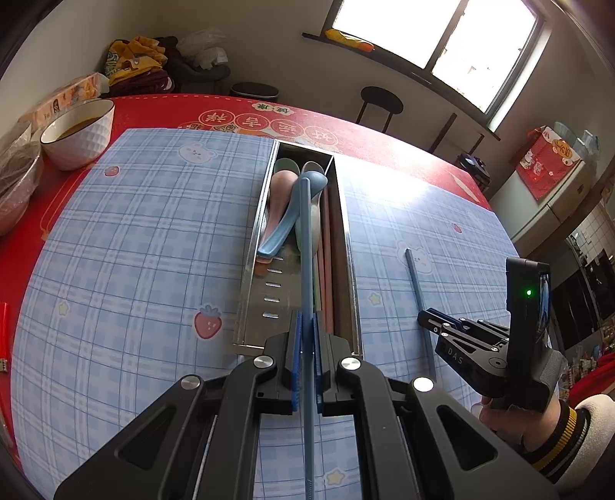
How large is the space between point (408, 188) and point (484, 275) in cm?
22.9

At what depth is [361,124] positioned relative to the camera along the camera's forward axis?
117.3 centimetres

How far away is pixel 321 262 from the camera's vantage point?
248 mm

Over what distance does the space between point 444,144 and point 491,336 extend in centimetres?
163.0

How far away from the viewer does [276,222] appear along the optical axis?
0.847ft

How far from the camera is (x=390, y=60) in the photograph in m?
0.955

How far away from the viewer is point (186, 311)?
18.5cm

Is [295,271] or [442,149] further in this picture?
[442,149]

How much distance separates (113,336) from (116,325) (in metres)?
0.011

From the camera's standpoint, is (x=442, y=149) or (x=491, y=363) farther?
(x=442, y=149)

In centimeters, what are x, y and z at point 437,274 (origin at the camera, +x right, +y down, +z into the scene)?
(19.3, 2.6, 30.8)

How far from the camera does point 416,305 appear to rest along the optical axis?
0.263m

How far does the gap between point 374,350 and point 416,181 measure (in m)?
0.400

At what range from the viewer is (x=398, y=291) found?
268mm

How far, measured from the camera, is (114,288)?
16.9 cm

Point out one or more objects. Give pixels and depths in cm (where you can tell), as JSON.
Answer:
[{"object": "red tablecloth", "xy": [162, 112], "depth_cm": 36.0}, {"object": "blue chopstick", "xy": [306, 250]}, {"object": "black stool", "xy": [381, 102], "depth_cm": 102.7}, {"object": "white bowl", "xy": [79, 133]}, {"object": "metal utensil tray", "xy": [250, 246], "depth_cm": 19.5}, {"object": "wrapped dish", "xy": [15, 181]}]

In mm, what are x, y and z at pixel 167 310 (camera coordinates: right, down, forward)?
(-121, 48, 179)

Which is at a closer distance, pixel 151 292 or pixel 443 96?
pixel 151 292
